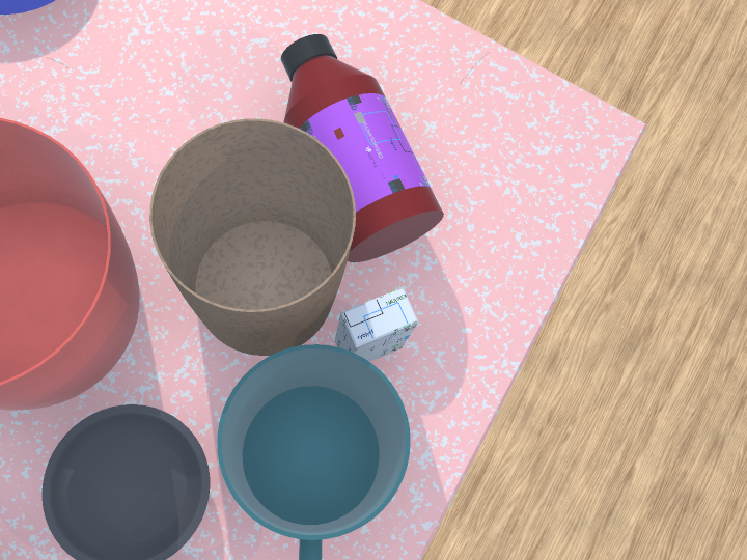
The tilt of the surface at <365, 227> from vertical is 53°.
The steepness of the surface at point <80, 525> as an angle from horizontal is 37°.
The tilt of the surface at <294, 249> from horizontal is 0°.
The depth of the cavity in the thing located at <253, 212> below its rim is 0.12 metres.
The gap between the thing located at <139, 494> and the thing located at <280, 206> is 0.05 metres.
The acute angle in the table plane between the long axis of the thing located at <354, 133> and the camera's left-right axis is 65°.
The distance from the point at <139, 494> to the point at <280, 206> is 0.17 metres.
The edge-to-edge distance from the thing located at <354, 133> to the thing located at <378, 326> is 0.03 metres.
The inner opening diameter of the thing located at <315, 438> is 0.08 metres.
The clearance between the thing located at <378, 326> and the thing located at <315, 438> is 0.01 metres.
